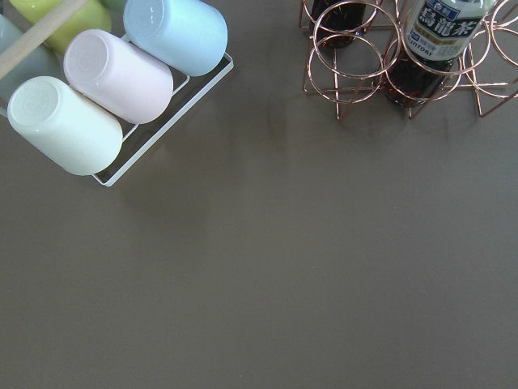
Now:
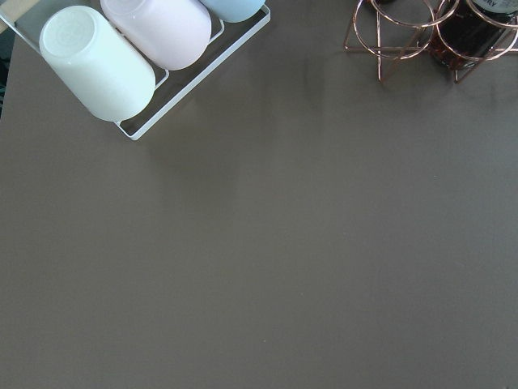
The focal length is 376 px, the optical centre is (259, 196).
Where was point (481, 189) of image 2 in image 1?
[439, 218]
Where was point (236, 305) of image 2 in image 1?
[211, 342]
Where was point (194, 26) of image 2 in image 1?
[155, 86]
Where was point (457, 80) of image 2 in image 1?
[411, 116]
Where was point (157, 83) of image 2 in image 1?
[126, 134]
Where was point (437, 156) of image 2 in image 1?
[396, 188]
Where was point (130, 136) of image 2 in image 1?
[104, 183]
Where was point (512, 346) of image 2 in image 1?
[477, 368]
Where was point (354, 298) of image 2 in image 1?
[324, 330]
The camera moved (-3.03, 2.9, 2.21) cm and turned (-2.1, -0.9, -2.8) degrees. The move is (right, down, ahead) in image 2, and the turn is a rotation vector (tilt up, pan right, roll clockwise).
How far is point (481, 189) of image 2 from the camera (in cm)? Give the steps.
Same point in image 1: (439, 218)
Lens distortion: small
With the camera's turn undone = (439, 218) rotated by (2.1, 0.9, 2.8) degrees = (445, 213)
Shift in x = 445 − 481 = -36 px
Pixels from centre = 445 − 259 = 186 px
Depth = (focal length × move right − pixels from centre × move ahead) / shift = (376 × (-3.03) − 186 × 2.21) / (-36) = (-1139.28 − 411.06) / (-36) = -1550.34 / (-36) = 43.1 cm
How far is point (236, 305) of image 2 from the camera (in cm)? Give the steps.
Same point in image 1: (211, 342)
Lens distortion: small
With the camera's turn undone = (211, 342) rotated by (2.1, 0.9, 2.8) degrees = (211, 324)
Shift in x = 211 − 236 = -25 px
Pixels from centre = 211 − 259 = -48 px
Depth = (focal length × move right − pixels from centre × move ahead) / shift = (376 × (-3.03) − (-48) × 2.21) / (-25) = (-1139.28 − (-106.08)) / (-25) = -1033.2 / (-25) = 41.3 cm
